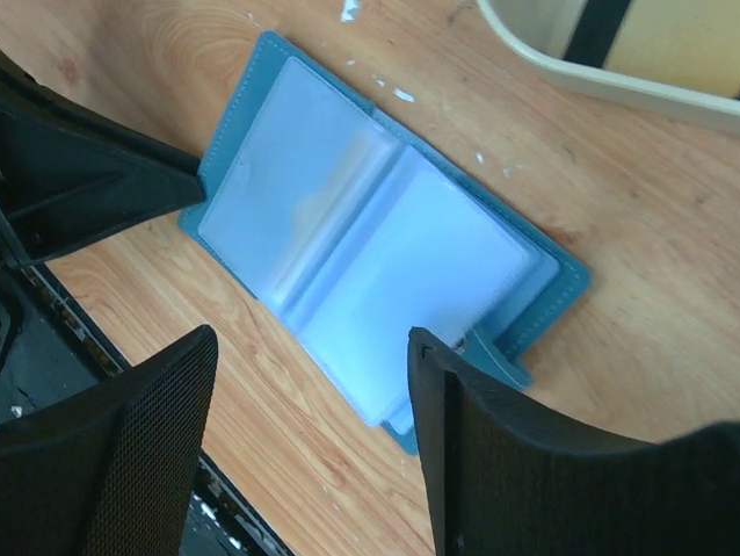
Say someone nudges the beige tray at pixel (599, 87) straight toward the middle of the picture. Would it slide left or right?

left

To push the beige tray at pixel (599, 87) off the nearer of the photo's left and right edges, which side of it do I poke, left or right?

left

